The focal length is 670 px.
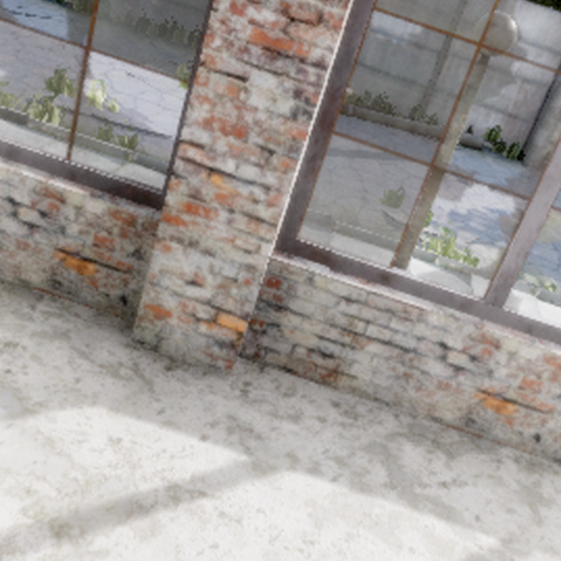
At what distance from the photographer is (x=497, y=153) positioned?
16.9 metres

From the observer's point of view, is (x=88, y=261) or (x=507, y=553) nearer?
(x=507, y=553)

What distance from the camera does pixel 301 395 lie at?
12.9 ft

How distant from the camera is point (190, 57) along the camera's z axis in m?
15.9

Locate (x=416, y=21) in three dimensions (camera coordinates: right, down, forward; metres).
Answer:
(3.53, -6.74, 16.48)

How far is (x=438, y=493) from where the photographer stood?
3563mm

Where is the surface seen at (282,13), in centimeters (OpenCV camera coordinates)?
(1, -124, 297)

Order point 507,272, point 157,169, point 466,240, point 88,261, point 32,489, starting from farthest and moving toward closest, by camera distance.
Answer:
1. point 466,240
2. point 157,169
3. point 88,261
4. point 507,272
5. point 32,489

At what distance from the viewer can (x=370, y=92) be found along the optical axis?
672 inches

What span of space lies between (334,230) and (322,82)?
6215mm

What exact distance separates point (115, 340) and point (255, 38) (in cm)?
188

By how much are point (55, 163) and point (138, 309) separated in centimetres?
96

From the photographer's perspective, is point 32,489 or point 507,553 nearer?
point 32,489

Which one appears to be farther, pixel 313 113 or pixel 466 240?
pixel 466 240

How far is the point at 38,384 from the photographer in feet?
11.3

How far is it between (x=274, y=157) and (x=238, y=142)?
7.5 inches

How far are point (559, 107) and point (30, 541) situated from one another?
16.1 metres

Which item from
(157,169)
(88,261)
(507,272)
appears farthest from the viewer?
(157,169)

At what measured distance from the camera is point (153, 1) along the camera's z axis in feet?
56.9

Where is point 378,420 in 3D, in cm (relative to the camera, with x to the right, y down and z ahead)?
(58, 79, 394)

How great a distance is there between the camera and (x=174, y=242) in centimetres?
359

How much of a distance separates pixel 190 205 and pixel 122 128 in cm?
752

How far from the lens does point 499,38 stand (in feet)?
14.9
